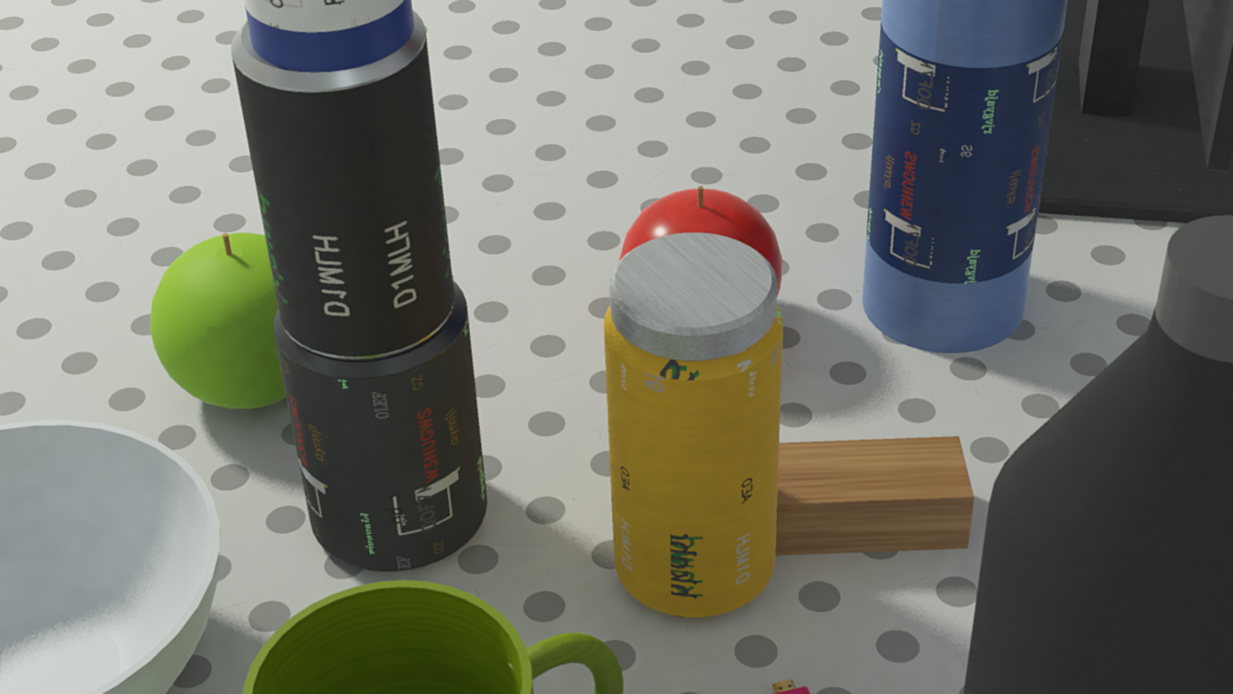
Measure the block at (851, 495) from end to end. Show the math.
True size ≈ 7.8 cm
Opposite edges: (777, 499), (973, 491)
Size in pixels = √((973 − 777)² + (499 − 491)²) = 196 px
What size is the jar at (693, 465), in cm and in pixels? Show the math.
True size ≈ 15.2 cm
Opposite edges: (693, 232), (693, 616)
Size in pixels = 616 − 232 = 384 px
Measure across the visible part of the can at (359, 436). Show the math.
True size ≈ 7.2 cm
Opposite edges: (295, 447), (478, 417)
Size in pixels = √((478 − 295)² + (447 − 417)²) = 185 px
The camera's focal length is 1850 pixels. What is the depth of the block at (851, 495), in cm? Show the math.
Distance = focal length × true size / size in pixels = 1850 × 7.8 / 196 = 73.6 cm
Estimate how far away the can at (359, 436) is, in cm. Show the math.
Distance = focal length × true size / size in pixels = 1850 × 7.2 / 185 = 72.0 cm
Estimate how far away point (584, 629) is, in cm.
72.2
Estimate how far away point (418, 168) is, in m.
0.642
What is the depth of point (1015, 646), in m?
0.427
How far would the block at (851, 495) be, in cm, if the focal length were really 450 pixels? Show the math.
Distance = focal length × true size / size in pixels = 450 × 7.8 / 196 = 17.9 cm
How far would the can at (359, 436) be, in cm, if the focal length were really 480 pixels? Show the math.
Distance = focal length × true size / size in pixels = 480 × 7.2 / 185 = 18.7 cm
